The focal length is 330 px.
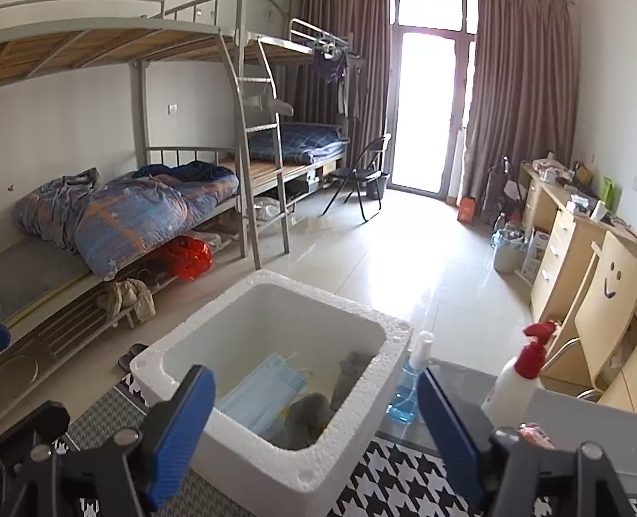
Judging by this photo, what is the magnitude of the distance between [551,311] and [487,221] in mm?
1660

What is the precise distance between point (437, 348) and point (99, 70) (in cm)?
275.2

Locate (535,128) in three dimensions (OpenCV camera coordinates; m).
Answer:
(2.233, -1.393, 2.660)

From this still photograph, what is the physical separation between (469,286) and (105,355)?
2.21m

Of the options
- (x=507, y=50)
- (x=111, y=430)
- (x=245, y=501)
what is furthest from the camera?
(x=507, y=50)

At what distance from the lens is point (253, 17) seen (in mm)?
2819

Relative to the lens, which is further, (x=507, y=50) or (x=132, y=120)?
(x=507, y=50)

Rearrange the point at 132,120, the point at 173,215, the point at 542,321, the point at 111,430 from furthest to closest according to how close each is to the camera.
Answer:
the point at 132,120 → the point at 542,321 → the point at 173,215 → the point at 111,430

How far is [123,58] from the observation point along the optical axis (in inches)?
65.39

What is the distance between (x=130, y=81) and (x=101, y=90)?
0.26 meters

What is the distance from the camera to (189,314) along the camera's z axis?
5.380ft

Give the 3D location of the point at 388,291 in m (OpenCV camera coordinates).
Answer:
(0.427, 0.198, 1.951)

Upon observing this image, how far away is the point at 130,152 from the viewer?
2.10 meters

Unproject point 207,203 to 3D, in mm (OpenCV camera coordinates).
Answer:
(-590, -300, 1666)

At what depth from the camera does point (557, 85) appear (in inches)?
92.06

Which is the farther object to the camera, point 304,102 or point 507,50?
point 304,102

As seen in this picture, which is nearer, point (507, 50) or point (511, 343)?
point (511, 343)

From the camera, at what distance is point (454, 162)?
3332mm

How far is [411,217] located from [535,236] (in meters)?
1.26

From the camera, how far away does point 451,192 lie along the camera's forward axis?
348.5 cm

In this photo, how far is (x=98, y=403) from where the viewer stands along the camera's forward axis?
1.092 feet

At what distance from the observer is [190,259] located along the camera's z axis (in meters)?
1.75

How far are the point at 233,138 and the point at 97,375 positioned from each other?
106.08 inches
